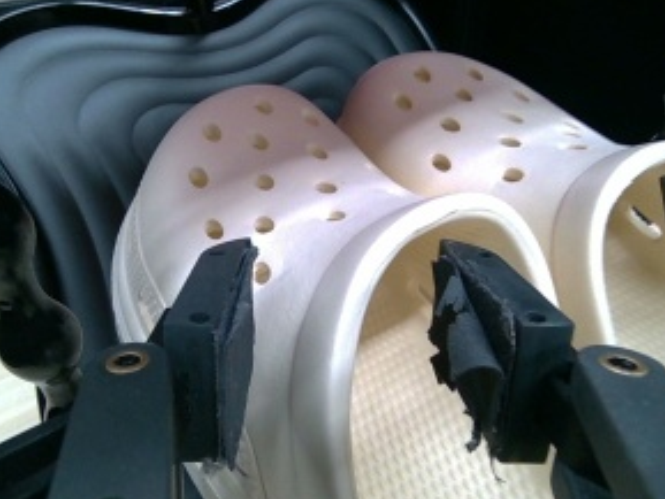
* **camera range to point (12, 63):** 244mm
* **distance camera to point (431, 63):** 219mm
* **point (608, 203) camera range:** 134mm
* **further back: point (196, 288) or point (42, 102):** Point (42, 102)
